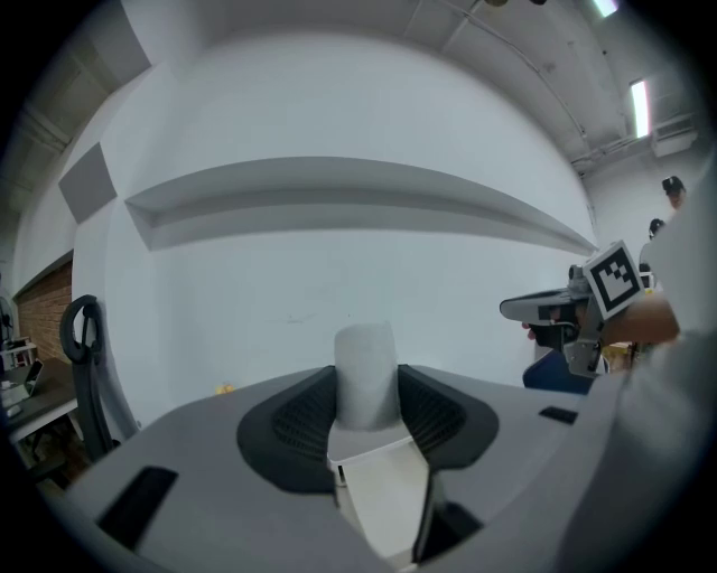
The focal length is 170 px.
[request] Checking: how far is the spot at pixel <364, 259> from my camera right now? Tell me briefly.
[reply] The z-distance from the camera to the spot at pixel <364, 259> is 22.4 in.
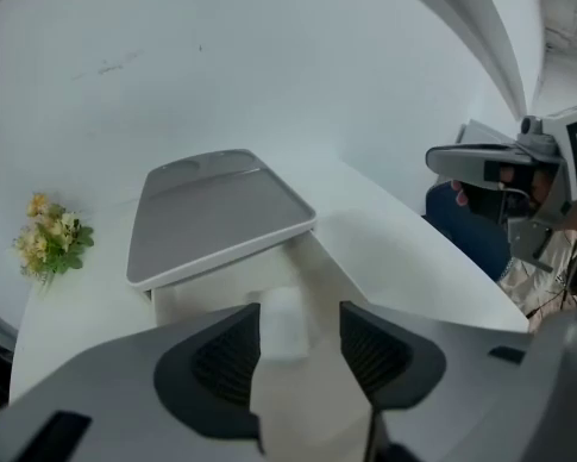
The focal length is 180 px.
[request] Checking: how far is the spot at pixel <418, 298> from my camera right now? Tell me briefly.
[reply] The z-distance from the camera to the spot at pixel <418, 298> is 8.3 in.
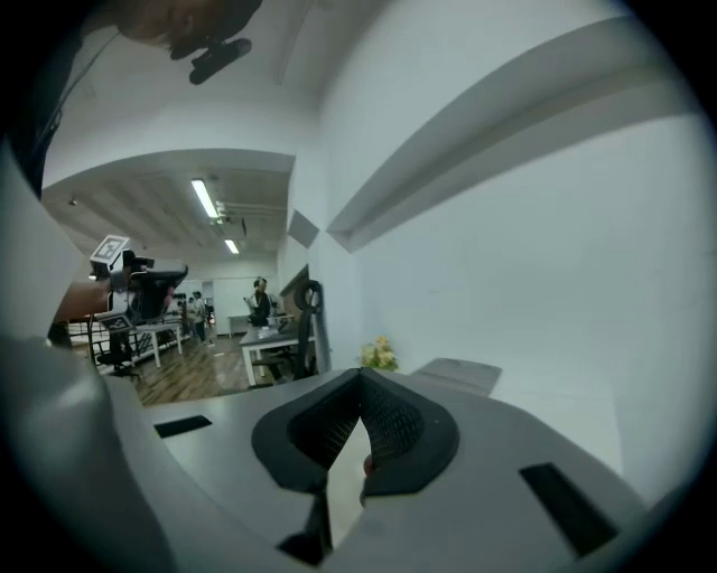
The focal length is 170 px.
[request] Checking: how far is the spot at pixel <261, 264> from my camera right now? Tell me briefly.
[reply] The z-distance from the camera to the spot at pixel <261, 264> is 207.1 in.
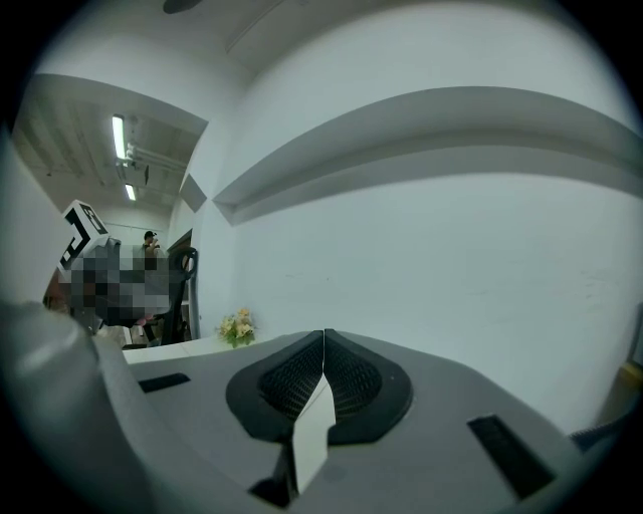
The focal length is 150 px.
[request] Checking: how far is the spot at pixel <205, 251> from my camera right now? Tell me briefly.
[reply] The z-distance from the camera to the spot at pixel <205, 251> is 31.0 in.
